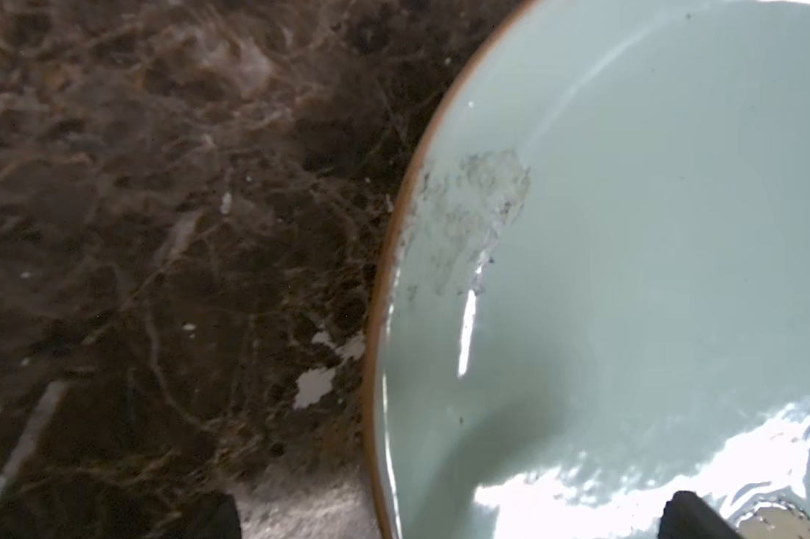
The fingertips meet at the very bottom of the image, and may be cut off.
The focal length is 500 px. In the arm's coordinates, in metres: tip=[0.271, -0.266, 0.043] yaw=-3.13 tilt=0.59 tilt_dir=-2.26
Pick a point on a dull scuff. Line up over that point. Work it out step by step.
Dull scuff: pixel (465, 213)
Spot straight below the gripper: (438, 522)
Error right in the image ≈ 0.006 m
Error up in the image ≈ 0.056 m
Image right, in the arm's axes = (cos(yaw), sin(yaw)) = (cos(-3.13), sin(-3.13)) = (-1.000, -0.012)
Image up, in the arm's axes = (-sin(yaw), cos(yaw)) = (0.012, -1.000)
Move = error right × image right + error up × image up = 0.006 × (-1.000, -0.012) + 0.056 × (0.012, -1.000) = (-0.005, -0.056) m
New position = tip + move = (0.271, -0.266) + (-0.005, -0.056) = (0.266, -0.322) m
Length of the move = √((-0.005)² + (-0.056)²) = 0.056 m
Lined up before moving (within 0.02 m)? 0.056 ≥ 0.02, so no
